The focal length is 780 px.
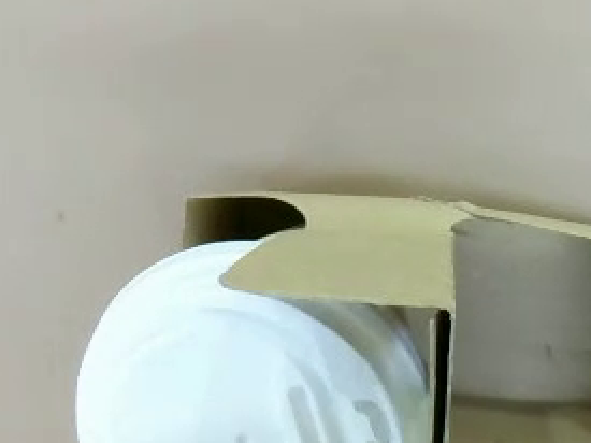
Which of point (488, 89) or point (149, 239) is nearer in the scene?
point (488, 89)

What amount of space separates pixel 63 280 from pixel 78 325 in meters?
0.023

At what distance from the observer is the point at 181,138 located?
14.13 inches

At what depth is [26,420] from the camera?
0.382 meters

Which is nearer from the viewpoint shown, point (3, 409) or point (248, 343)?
point (248, 343)

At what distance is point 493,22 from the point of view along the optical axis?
1.089ft

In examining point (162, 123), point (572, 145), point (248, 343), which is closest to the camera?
point (248, 343)

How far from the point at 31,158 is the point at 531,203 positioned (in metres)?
0.239

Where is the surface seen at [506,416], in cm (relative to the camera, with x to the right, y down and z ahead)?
(9.3, 8.6, 33.0)

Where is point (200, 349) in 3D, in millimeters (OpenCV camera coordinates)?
(-23, 30, 185)

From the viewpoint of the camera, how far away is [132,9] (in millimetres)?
359

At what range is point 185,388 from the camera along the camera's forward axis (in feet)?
0.610

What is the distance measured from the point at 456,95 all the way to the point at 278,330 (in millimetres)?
191

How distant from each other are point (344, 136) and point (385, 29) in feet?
0.169

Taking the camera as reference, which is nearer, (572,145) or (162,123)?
(572,145)

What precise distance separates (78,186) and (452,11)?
7.55 inches

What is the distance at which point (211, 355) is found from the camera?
18.5 cm

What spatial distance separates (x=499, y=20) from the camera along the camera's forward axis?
1.087 feet

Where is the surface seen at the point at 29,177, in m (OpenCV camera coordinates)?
(-0.133, -0.024, 0.373)

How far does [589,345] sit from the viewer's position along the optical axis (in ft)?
1.088

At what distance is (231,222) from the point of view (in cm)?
35.0

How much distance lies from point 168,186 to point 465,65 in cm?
14.5

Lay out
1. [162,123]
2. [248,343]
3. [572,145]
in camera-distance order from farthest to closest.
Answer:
[162,123] → [572,145] → [248,343]
